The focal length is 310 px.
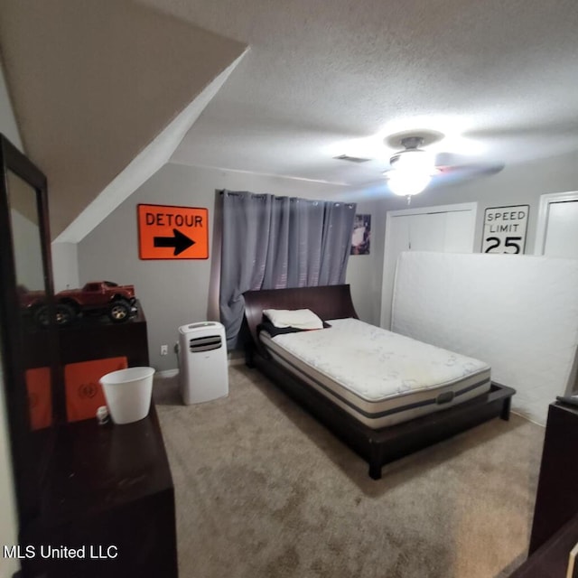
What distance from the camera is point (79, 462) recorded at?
3.53 feet

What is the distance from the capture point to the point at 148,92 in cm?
118

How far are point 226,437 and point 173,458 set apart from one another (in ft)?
1.30

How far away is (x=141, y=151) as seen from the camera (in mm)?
1310

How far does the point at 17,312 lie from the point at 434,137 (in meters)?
2.52

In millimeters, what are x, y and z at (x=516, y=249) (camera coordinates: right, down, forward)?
(2193, -379, 2967)

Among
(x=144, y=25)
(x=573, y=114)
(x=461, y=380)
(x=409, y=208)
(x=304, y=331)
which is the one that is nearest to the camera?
(x=144, y=25)

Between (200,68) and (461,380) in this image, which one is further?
(461,380)

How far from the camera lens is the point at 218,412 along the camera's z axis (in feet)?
9.02

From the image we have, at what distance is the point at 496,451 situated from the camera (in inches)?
88.6

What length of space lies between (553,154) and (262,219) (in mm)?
2794

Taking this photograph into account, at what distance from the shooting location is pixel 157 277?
3.29 meters

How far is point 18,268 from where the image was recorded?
0.87 metres

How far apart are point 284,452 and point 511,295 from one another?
2.41 m

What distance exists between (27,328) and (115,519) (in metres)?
0.62

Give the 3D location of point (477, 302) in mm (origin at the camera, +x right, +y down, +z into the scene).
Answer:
(1880, 131, 3068)

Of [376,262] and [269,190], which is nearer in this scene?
[269,190]

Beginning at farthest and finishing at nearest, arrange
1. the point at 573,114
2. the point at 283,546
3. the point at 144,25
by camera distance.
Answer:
the point at 573,114
the point at 283,546
the point at 144,25

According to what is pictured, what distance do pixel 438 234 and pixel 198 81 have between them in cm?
331

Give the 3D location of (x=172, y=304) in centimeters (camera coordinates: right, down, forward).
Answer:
(-128, 17, 340)

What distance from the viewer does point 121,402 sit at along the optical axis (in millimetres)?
1270

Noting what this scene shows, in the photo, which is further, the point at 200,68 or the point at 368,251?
the point at 368,251

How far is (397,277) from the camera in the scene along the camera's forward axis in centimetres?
394
